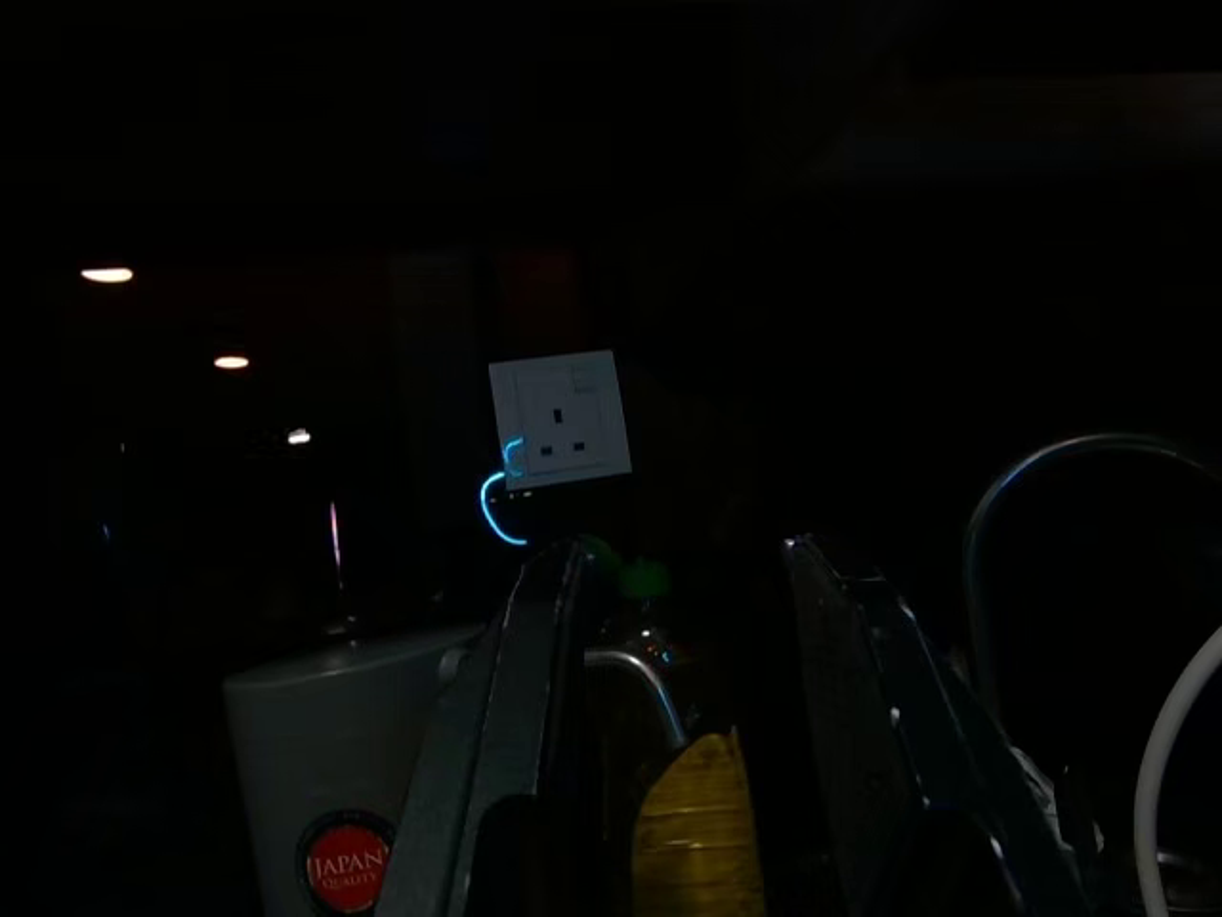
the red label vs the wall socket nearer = red label
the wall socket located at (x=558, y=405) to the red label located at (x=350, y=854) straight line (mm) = 285
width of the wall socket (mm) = 83
